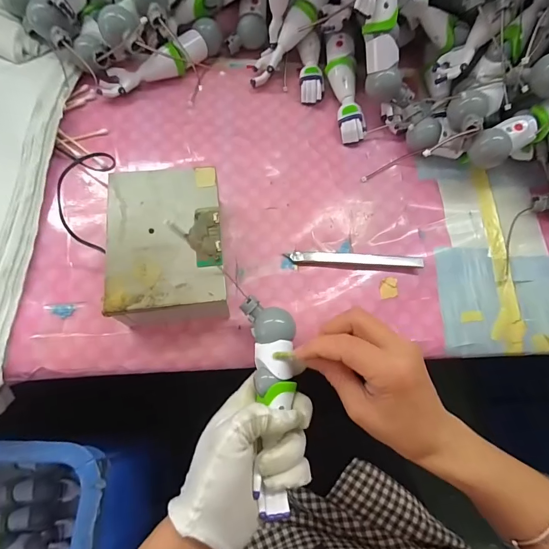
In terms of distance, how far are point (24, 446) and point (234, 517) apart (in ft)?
0.74

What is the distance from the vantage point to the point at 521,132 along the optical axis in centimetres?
33.8

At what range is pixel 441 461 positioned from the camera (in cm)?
25.2

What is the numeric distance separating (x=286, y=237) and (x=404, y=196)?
0.14 metres

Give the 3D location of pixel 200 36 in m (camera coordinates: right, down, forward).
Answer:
(-0.082, -0.264, 0.397)

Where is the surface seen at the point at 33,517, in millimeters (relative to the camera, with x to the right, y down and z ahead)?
(-376, 379, 559)

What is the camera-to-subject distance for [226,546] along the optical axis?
234 mm

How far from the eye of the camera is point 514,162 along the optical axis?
39.3 centimetres

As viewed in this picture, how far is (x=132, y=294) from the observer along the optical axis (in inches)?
10.82

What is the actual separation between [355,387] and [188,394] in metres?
0.44

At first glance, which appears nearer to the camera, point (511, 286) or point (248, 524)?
point (248, 524)

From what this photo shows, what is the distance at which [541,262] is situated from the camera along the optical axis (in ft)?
1.21

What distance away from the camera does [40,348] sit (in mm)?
312

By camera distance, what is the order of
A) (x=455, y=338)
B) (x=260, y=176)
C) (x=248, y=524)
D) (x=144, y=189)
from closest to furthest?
1. (x=248, y=524)
2. (x=144, y=189)
3. (x=455, y=338)
4. (x=260, y=176)

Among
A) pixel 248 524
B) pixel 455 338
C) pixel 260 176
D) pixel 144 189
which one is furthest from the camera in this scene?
pixel 260 176

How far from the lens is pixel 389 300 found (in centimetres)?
34.4

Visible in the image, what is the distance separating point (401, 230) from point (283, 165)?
0.14 m

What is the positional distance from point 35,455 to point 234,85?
43.3 centimetres

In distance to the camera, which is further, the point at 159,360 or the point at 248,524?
the point at 159,360

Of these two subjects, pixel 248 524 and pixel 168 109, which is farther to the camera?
pixel 168 109

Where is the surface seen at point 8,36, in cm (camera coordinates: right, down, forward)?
(-28.3, -25.4, 38.1)

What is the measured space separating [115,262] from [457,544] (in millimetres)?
459

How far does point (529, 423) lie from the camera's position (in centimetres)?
81.0
